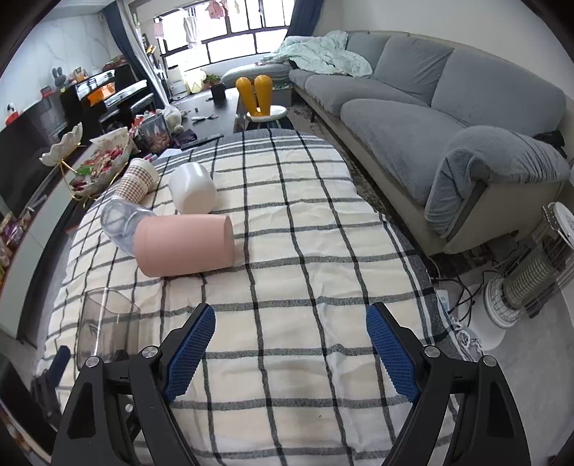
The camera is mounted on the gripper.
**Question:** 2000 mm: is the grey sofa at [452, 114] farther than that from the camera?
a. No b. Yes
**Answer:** a

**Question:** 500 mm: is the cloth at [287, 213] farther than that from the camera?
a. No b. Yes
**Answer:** a

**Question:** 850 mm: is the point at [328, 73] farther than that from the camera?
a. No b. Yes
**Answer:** b

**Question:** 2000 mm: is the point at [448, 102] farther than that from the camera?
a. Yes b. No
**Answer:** b

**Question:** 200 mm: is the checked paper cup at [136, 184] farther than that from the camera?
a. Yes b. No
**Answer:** a

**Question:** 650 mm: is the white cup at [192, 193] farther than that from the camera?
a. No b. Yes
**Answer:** a

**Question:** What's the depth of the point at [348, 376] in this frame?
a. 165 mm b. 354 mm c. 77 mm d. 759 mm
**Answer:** a

